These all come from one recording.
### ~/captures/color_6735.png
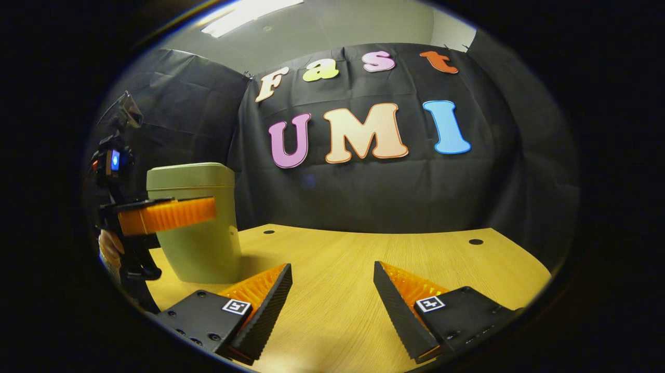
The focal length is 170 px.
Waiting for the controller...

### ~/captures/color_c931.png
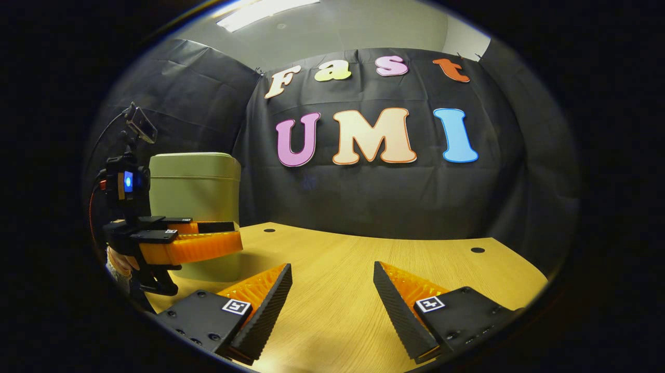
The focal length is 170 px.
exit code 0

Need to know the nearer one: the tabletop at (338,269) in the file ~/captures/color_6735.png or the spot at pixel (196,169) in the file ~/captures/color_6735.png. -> The spot at pixel (196,169) in the file ~/captures/color_6735.png
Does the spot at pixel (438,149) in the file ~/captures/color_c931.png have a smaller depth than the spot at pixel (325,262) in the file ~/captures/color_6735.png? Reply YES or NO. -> NO
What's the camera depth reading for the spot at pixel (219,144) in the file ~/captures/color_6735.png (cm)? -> 87.7 centimetres
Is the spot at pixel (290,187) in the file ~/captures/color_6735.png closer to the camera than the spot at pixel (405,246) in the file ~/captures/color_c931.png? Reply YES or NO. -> NO
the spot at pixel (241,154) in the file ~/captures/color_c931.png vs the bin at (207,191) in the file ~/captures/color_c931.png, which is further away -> The spot at pixel (241,154) in the file ~/captures/color_c931.png
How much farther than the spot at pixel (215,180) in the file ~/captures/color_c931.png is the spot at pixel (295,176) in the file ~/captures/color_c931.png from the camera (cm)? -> 61.0 centimetres
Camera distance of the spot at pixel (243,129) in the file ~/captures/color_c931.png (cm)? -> 100.6 centimetres
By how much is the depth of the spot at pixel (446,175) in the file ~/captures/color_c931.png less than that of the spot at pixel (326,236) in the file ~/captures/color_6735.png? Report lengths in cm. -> 13.5 centimetres
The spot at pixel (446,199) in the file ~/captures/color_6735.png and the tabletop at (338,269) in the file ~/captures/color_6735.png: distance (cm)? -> 52.1 centimetres
